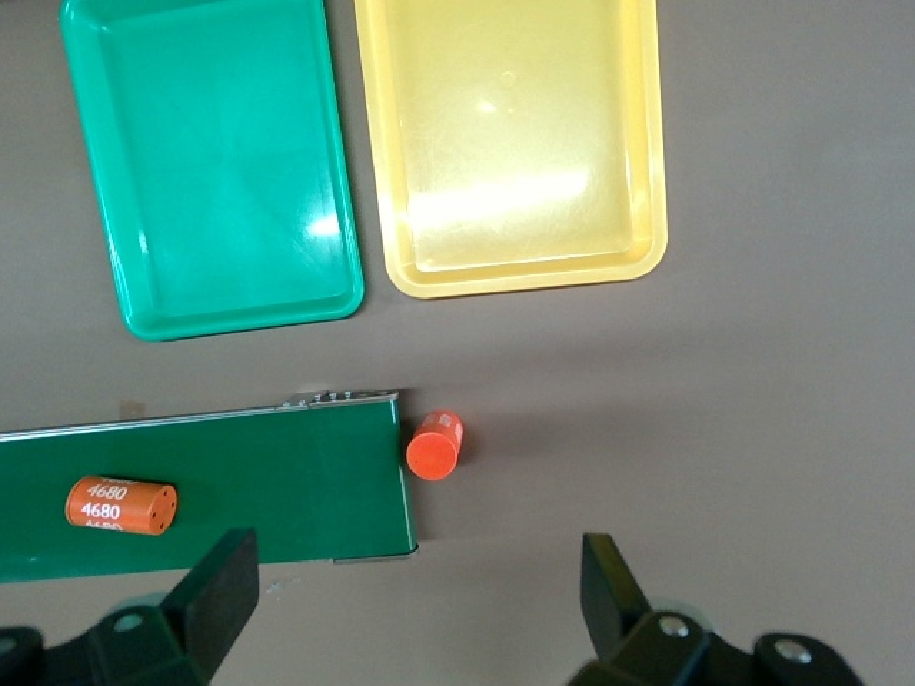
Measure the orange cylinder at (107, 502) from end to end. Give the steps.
Actual size ≈ 9.7 cm
Opposite edges: (68, 498), (174, 511)
Size in the image = √((174 - 68)² + (511 - 498)²) = 107 px
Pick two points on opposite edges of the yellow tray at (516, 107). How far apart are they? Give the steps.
Actual size ≈ 26.4 cm
Opposite edges: (374, 150), (661, 134)
Size in the image = √((661 - 374)² + (150 - 134)²) = 287 px
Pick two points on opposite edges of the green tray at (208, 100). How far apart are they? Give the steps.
Actual size ≈ 25.1 cm
Opposite edges: (93, 175), (340, 139)
Size in the image = √((340 - 93)² + (175 - 139)²) = 250 px
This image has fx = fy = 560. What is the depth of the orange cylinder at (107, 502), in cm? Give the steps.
Depth = focal length · actual size / size in the image = 560 · 9.7 / 107 = 50.8 cm
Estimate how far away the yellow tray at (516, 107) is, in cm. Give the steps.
Depth = focal length · actual size / size in the image = 560 · 26.4 / 287 = 51.5 cm
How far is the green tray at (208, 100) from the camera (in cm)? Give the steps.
Depth = focal length · actual size / size in the image = 560 · 25.1 / 250 = 56.2 cm
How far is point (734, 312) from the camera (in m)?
0.541
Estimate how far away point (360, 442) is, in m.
0.515
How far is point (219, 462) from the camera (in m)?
0.526
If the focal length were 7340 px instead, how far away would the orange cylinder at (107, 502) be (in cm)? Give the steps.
Depth = focal length · actual size / size in the image = 7340 · 9.7 / 107 = 665.4 cm
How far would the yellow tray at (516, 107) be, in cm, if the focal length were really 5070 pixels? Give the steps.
Depth = focal length · actual size / size in the image = 5070 · 26.4 / 287 = 466.4 cm
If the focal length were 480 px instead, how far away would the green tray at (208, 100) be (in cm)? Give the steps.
Depth = focal length · actual size / size in the image = 480 · 25.1 / 250 = 48.2 cm
